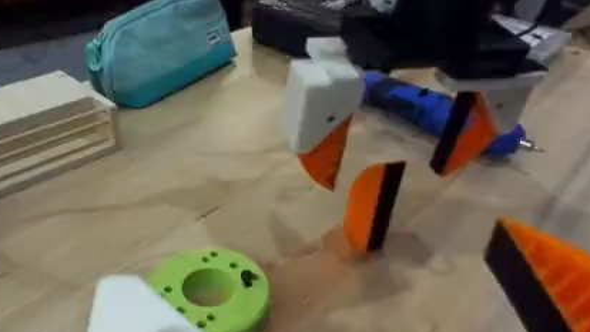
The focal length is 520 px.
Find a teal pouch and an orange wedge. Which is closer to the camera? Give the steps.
Teal pouch: pixel (158, 40), depth ≈ 62.8 cm
Orange wedge: pixel (573, 308), depth ≈ 13.2 cm
Comparison: 13.2 < 62.8
Answer: orange wedge
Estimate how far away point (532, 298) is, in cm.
14.6
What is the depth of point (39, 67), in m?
1.32
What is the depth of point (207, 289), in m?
0.39
